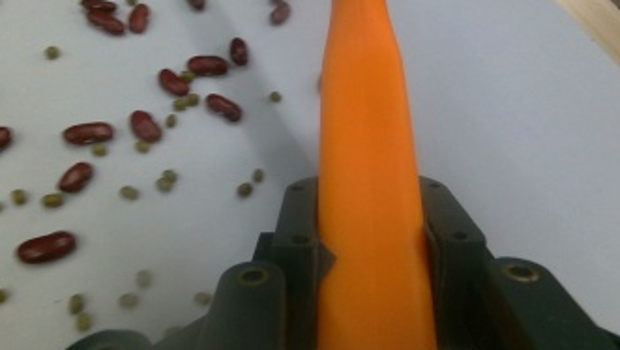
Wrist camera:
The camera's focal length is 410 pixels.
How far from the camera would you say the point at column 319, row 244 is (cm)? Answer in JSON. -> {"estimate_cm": 8.1}
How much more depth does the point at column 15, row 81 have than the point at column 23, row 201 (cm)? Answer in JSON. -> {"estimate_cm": 2.3}
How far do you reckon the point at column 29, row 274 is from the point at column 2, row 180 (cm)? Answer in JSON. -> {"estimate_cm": 3.5}
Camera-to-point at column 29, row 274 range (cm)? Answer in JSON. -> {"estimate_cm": 12.4}
